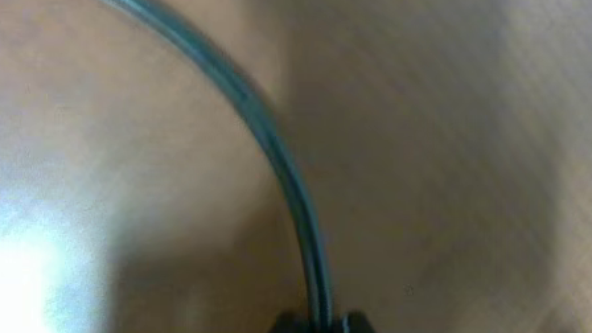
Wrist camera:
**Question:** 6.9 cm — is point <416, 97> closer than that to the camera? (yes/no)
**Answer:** no

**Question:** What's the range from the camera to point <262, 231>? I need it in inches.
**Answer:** 3.8 in, roughly.

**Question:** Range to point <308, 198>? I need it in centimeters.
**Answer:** Point <308, 198> sits about 9.7 cm away.

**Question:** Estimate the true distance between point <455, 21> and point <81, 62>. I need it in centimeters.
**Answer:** approx 8.6 cm

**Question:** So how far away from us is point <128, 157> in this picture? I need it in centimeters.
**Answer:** Maybe 8.9 cm.

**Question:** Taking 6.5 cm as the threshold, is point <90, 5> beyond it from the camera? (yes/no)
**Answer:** yes

